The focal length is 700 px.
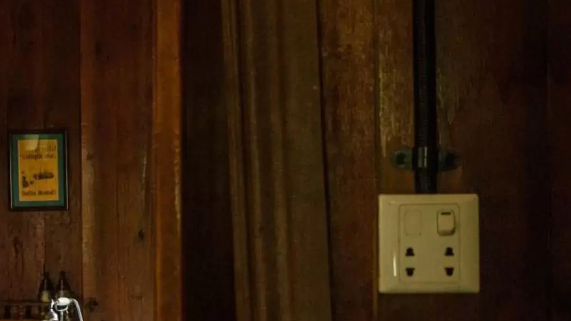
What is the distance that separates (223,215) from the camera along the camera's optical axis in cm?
79

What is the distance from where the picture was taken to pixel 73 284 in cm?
305

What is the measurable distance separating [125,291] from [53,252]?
0.36 m

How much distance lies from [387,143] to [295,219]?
0.13 meters

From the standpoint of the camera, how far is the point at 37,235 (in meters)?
3.08

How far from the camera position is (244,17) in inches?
30.7

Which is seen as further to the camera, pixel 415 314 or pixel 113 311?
pixel 113 311

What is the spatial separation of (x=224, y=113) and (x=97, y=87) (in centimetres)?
247

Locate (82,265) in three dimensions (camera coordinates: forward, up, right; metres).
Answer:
(3.06, -0.46, -0.89)

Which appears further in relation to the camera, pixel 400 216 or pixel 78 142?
pixel 78 142

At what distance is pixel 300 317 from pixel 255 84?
0.25 m

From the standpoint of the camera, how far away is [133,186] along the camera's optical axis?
10.1 feet

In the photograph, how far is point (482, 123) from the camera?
2.50ft

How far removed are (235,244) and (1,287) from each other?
8.57ft

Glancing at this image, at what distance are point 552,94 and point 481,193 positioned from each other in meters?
0.13

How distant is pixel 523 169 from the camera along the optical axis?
751 mm

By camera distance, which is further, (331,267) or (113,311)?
(113,311)

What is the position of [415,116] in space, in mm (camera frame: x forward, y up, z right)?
(754, 44, 137)

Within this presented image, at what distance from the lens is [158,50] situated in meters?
0.82

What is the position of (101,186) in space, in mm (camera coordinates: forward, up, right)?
(3100, -120, -805)

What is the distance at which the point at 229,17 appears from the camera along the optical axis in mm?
788
